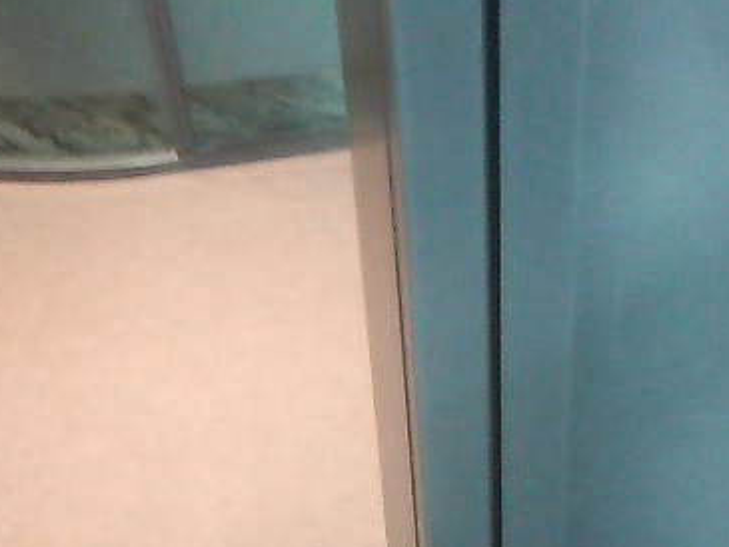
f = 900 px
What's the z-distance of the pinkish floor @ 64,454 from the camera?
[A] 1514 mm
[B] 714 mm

[A]

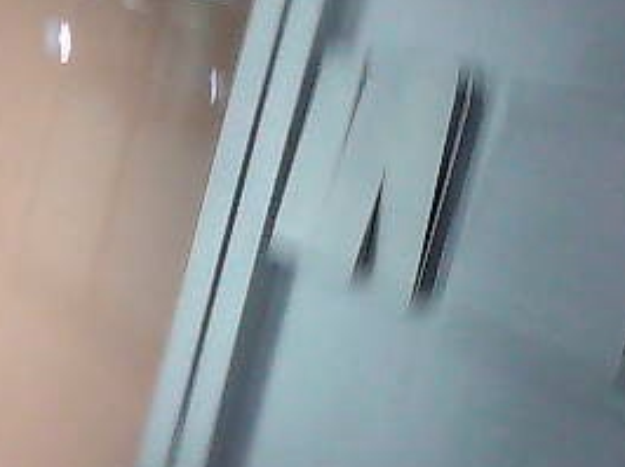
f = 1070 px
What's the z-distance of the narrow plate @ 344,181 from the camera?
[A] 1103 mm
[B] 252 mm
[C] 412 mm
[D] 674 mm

[C]

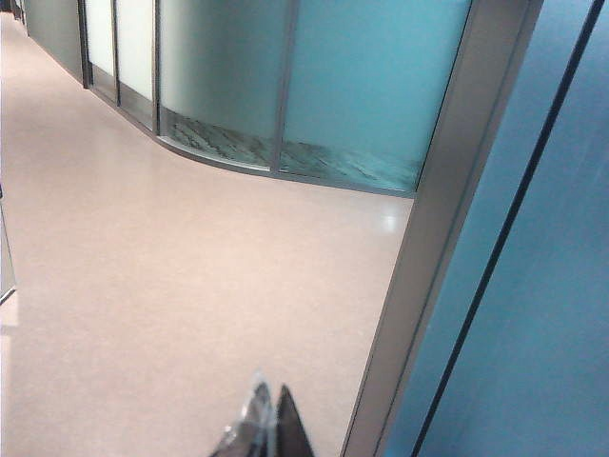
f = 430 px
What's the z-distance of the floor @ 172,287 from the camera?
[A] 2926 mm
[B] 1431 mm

[B]

